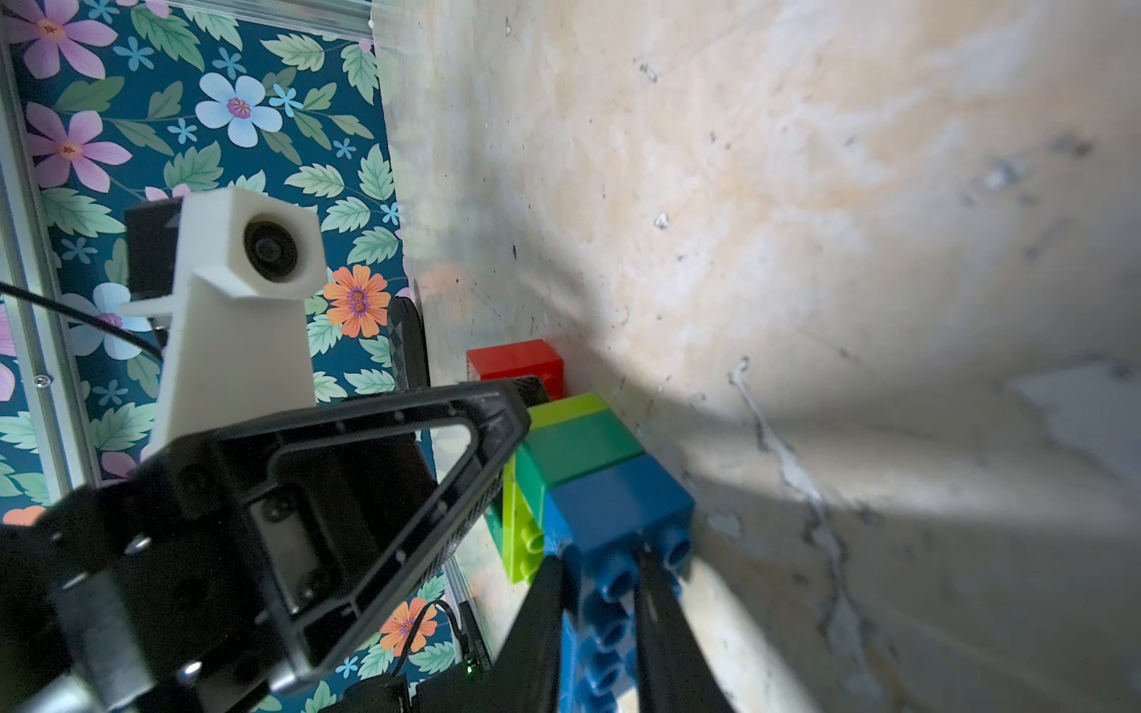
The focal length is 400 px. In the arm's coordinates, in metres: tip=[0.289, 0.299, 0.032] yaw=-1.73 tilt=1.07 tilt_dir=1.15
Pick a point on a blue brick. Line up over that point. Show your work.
Blue brick: pixel (611, 507)
Where the gripper would land: (670, 539)
Offset right in the image ≈ 0.001 m
Offset up in the image ≈ 0.016 m
Image right, in the arm's axes = (cos(yaw), sin(yaw)) = (cos(-1.73), sin(-1.73)) = (-0.159, -0.987)
Image up, in the arm's axes = (-sin(yaw), cos(yaw)) = (0.987, -0.159)
Move = offset right × image right + offset up × image up = 0.001 × (-0.159, -0.987) + 0.016 × (0.987, -0.159) = (0.016, -0.004) m
Target = tip + move = (0.289, 0.299) + (0.016, -0.004) = (0.305, 0.295) m
Length of the move = √(0.016² + (-0.004)²) = 0.016 m
Lined up already (within 0.02 m)? 0.016 < 0.02, so yes
